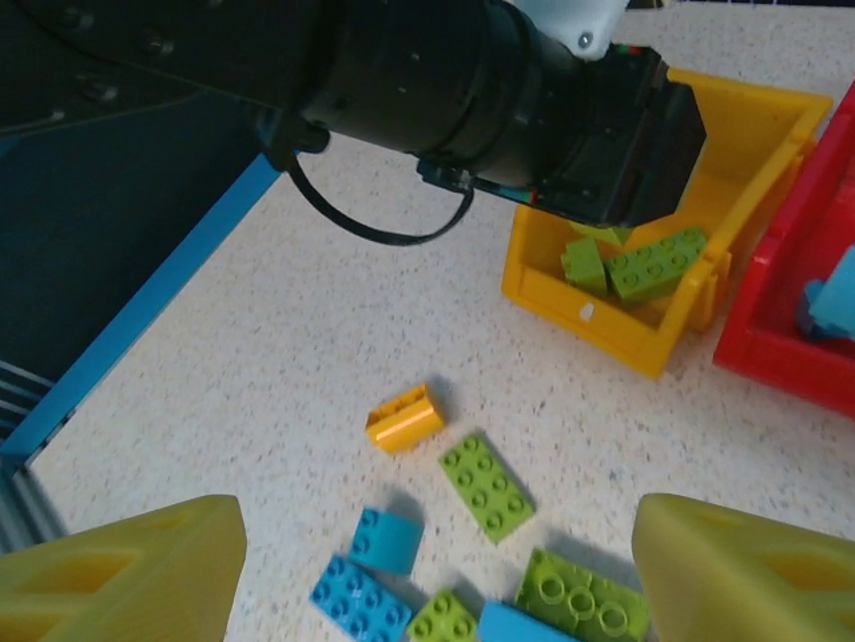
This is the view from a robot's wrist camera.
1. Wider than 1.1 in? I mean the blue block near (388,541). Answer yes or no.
Yes.
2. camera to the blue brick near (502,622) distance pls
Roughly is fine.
~10 in.
